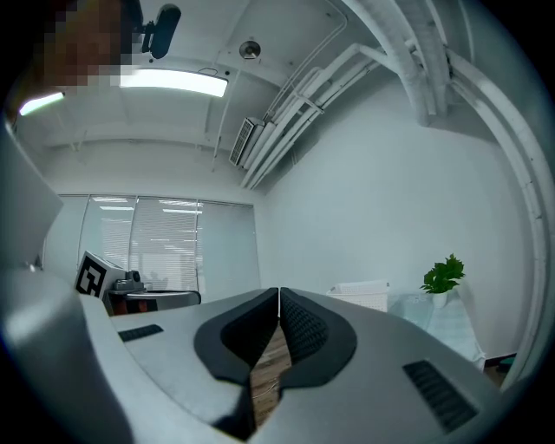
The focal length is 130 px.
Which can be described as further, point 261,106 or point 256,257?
point 256,257

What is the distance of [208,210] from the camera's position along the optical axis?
2173mm

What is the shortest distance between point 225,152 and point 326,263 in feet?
9.728

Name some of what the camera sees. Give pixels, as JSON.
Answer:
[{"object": "plant", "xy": [444, 277]}, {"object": "basket", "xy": [362, 293]}]

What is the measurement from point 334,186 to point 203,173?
2.370 meters

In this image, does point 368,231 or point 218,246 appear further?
point 218,246

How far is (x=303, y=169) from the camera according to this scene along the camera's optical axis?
1.857 meters

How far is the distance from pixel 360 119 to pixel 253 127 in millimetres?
1305

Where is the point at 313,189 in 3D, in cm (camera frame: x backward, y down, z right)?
(-167.2, -42.9, 44.3)

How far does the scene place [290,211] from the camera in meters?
2.072

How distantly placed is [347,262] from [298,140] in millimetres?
1955

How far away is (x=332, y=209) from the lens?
1.418 meters

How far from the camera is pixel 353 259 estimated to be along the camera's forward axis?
46.23 inches

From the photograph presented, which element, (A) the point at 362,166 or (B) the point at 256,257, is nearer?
(A) the point at 362,166

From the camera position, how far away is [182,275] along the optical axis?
1.686m

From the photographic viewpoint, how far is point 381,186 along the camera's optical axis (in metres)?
0.966

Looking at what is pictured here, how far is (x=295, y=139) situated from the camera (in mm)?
1622

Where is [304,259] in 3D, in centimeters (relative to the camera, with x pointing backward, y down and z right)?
(-174.8, 52.1, 34.3)
